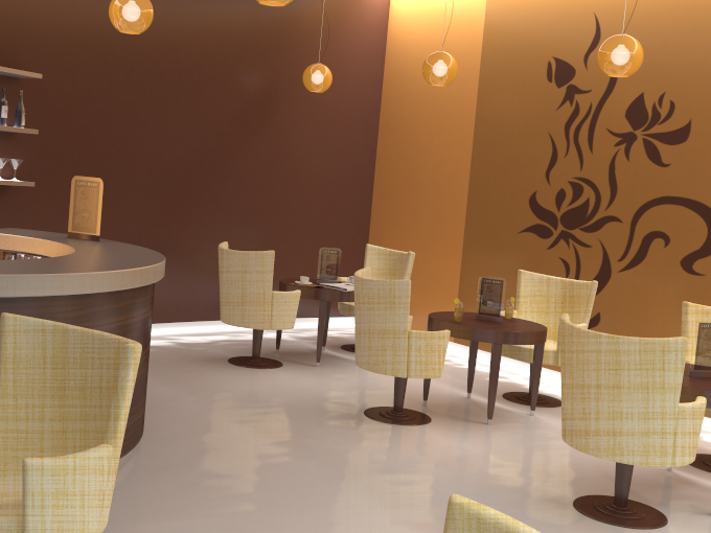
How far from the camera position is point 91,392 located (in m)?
3.42

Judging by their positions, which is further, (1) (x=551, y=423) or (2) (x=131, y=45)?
(2) (x=131, y=45)

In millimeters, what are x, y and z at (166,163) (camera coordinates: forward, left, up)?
(8761, 1807, 986)

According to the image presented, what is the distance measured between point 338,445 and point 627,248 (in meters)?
3.42

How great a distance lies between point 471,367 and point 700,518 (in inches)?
101

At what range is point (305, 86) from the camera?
918 centimetres

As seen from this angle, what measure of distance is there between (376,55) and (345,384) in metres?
4.36

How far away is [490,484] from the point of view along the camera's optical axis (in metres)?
5.32

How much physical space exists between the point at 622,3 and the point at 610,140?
45.7 inches

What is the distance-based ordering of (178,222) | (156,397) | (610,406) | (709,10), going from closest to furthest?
(610,406)
(156,397)
(709,10)
(178,222)

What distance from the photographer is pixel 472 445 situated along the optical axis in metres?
6.09

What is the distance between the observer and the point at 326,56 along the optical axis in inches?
391

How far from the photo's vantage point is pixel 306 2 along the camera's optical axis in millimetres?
9688

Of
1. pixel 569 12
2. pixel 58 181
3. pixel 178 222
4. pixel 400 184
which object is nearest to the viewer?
pixel 58 181

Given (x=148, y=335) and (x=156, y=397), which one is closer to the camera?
(x=148, y=335)

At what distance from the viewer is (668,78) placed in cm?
759

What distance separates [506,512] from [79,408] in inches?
95.3

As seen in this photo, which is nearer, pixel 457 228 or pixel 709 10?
pixel 709 10

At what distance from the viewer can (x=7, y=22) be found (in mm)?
7176

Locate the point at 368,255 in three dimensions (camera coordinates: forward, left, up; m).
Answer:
(9.44, -0.13, 0.11)

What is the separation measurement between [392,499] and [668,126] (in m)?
4.25

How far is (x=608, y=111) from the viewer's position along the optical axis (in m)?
8.05

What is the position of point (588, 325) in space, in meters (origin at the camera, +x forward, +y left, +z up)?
(7.47, -1.83, -0.46)
